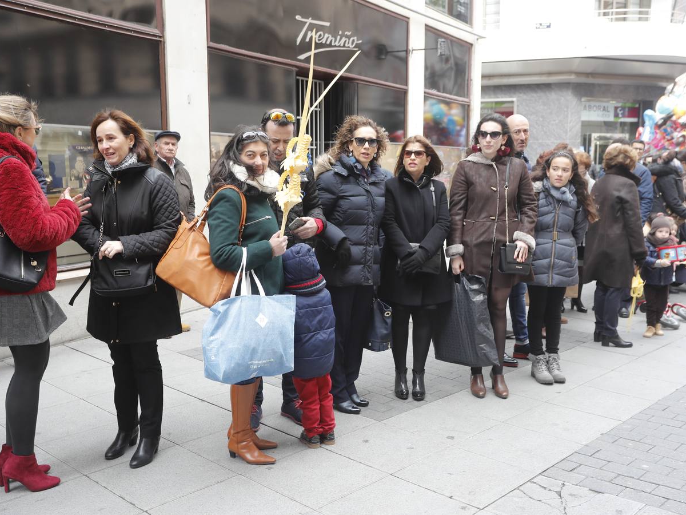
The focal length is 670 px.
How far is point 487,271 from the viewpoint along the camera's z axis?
5.08 meters

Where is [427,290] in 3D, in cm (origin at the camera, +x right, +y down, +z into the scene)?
(63, 25, 494)

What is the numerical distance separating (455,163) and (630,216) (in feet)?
23.3

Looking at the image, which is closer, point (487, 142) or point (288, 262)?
point (288, 262)

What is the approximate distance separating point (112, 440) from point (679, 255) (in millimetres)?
6087

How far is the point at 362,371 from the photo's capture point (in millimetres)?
5837

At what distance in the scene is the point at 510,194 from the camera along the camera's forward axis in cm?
507

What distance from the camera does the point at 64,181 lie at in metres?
6.67

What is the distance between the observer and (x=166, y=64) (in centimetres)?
738

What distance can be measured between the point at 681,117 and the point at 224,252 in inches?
367

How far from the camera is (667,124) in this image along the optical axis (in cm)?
1041

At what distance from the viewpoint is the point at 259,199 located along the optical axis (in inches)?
150

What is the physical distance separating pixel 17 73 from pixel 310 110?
13.1ft

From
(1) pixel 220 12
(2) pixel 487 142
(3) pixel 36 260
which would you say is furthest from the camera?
(1) pixel 220 12

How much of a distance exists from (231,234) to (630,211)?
4.47 meters

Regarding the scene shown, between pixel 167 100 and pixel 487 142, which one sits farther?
pixel 167 100

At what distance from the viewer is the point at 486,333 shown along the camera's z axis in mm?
4990

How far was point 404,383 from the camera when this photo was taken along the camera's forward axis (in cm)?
513

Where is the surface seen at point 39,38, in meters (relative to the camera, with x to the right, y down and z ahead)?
(-2.82, -2.04, 6.32)

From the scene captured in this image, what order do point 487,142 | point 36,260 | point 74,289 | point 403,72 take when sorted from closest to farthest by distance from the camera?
1. point 36,260
2. point 487,142
3. point 74,289
4. point 403,72

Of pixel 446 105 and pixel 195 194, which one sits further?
pixel 446 105

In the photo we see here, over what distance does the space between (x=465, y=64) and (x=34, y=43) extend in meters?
9.23

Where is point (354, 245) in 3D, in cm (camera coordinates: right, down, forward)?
(8, -8, 465)
